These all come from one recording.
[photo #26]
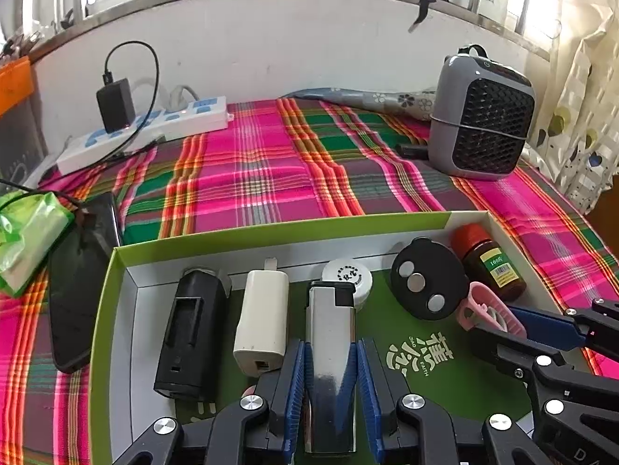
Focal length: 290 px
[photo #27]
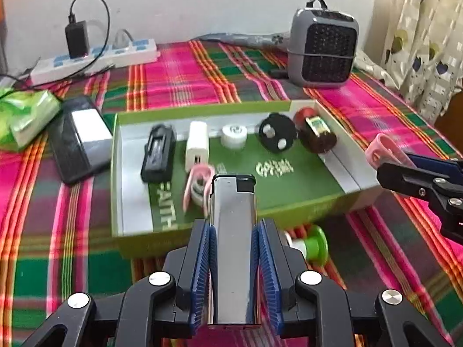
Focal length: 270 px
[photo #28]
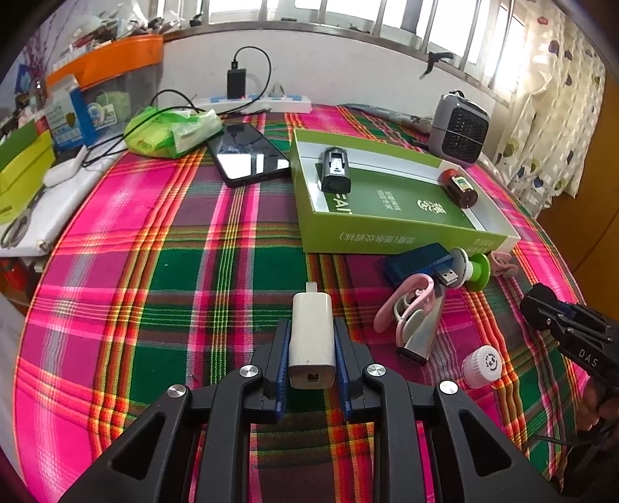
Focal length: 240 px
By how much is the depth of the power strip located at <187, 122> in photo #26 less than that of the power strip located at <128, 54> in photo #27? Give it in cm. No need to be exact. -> 16
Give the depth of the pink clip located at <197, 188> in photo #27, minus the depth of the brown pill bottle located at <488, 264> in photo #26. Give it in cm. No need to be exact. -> 7
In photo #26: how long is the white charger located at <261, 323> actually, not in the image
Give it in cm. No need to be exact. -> 5
